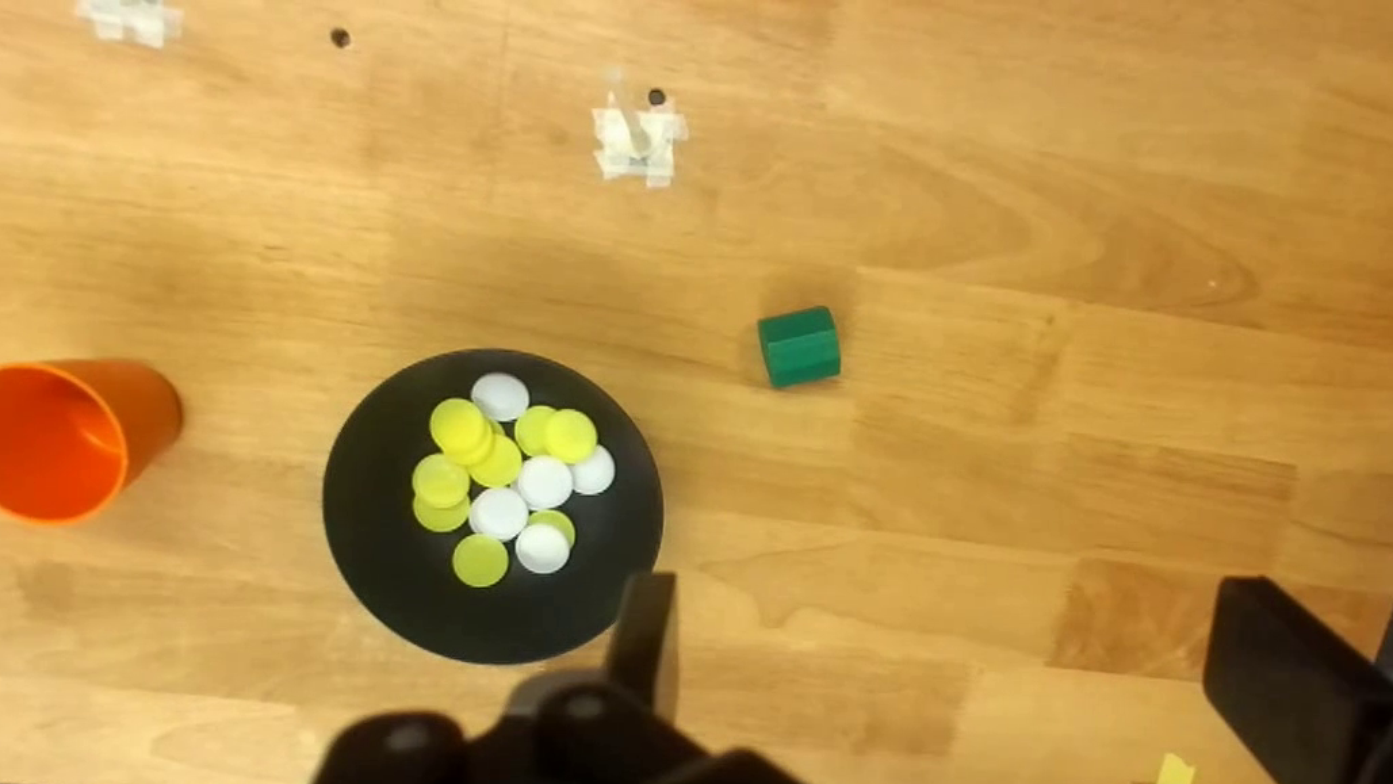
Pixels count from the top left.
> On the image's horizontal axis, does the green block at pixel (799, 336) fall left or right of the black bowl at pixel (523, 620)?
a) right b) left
a) right
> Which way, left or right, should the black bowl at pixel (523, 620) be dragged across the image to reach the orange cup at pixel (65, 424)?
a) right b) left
b) left
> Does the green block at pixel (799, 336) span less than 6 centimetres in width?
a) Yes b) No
a) Yes
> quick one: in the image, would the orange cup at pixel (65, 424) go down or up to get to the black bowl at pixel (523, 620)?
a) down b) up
a) down
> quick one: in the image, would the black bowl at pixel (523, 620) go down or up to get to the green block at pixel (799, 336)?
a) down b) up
b) up
